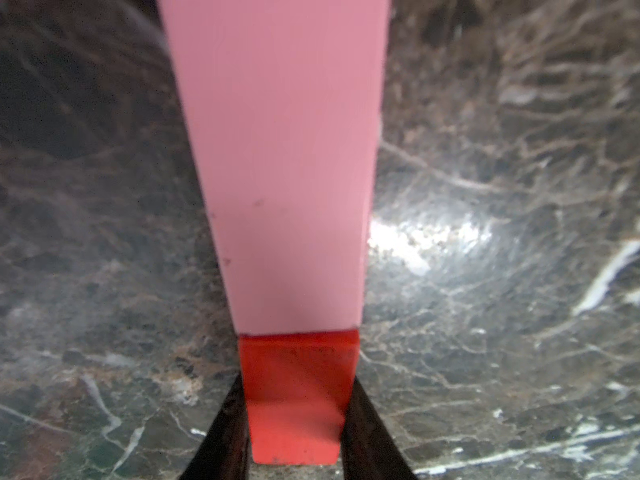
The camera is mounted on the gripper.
[INFO] camera range to the spot at pixel x=217, y=338: 8.2 centimeters
[INFO] distance to the spot at pixel x=559, y=319 minus distance to the spot at pixel x=30, y=196: 3.8 centimeters
[INFO] the spot at pixel x=178, y=416 z-depth: 10.2 centimeters
[INFO] distance from camera to the spot at pixel x=593, y=318: 9.4 centimeters
[INFO] Euclidean the spot at pixel x=68, y=301–the spot at pixel x=559, y=319: 14.7 centimeters
[INFO] the spot at pixel x=177, y=247 distance from the spot at pixel x=217, y=338: 3.3 centimeters
[INFO] the spot at pixel x=68, y=301 depth (from camera): 7.0 centimeters
[INFO] point-to-point distance the spot at pixel x=30, y=196–the spot at pixel x=593, y=318: 15.9 centimeters
